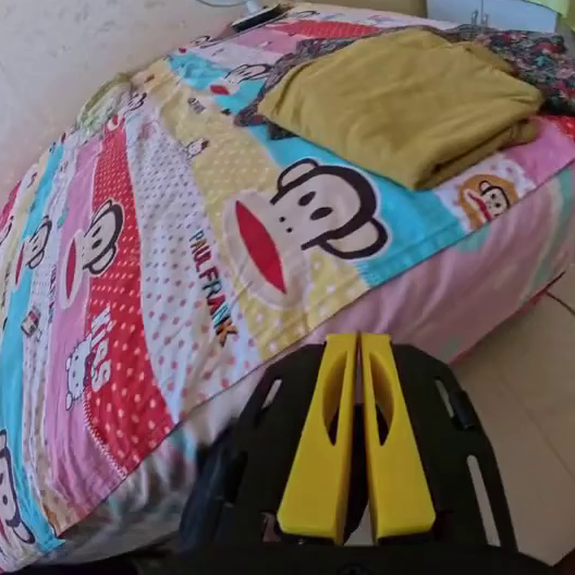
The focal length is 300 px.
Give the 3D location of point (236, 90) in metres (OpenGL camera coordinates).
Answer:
(-0.137, 0.470, -0.668)

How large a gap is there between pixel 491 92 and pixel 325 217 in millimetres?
300

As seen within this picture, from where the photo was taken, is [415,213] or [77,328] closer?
[415,213]

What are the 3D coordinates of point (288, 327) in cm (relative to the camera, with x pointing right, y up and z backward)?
(0.0, -3.8, -29.7)

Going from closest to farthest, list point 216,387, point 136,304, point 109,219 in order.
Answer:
point 216,387 → point 136,304 → point 109,219

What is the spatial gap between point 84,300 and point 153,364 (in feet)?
0.799

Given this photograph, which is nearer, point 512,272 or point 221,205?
point 512,272

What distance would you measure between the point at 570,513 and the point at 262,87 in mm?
1409

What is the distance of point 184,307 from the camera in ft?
1.156

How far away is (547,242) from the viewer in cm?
32.7

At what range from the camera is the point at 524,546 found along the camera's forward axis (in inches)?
18.84

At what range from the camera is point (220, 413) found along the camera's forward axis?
0.963 feet

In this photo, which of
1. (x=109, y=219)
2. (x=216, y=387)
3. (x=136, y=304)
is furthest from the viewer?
(x=109, y=219)

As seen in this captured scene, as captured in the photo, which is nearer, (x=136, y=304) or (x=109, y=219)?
(x=136, y=304)

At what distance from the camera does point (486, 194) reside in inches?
11.50

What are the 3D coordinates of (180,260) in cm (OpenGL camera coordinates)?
(-14.3, 3.8, -40.4)

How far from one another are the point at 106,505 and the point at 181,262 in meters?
0.322

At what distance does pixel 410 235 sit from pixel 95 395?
1.340ft

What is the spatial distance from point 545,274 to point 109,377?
2.190ft

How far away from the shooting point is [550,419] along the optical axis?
0.631 m

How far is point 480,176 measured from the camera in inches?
11.87

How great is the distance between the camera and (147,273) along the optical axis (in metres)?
0.417

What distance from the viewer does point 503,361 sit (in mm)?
779
